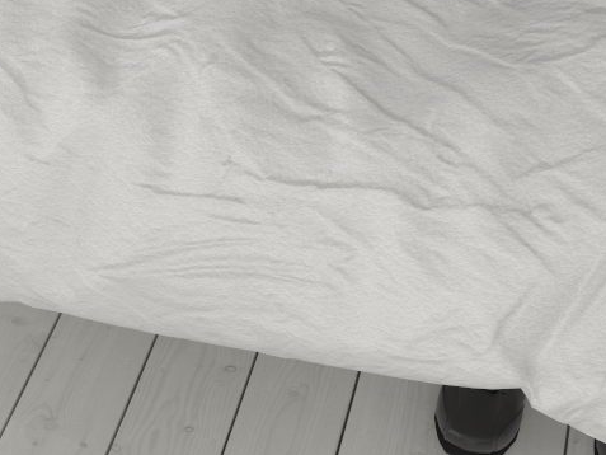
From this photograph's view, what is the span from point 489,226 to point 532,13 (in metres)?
0.29

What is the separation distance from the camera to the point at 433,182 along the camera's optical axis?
1.12 metres

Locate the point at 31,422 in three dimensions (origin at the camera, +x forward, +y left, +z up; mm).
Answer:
(1515, 357, -255)

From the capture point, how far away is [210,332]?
3.91ft

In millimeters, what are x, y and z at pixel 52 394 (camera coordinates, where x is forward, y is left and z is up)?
(1539, 335, -223)

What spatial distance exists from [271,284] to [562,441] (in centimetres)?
55

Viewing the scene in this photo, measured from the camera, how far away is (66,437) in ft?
4.92

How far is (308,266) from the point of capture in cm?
113

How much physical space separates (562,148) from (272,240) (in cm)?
31

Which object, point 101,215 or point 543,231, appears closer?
point 543,231

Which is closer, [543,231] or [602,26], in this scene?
[543,231]

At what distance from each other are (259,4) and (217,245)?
0.28 meters

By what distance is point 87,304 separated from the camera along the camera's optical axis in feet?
4.02

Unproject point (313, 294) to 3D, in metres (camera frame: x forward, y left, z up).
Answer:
(1.13, -0.01, -0.07)

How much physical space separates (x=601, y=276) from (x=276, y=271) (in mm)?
320

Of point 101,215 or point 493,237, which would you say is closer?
point 493,237

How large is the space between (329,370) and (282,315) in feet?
1.39

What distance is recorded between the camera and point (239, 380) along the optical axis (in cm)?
155

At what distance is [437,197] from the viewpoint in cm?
112

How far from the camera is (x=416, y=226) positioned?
111cm

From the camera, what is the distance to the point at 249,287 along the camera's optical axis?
45.3 inches
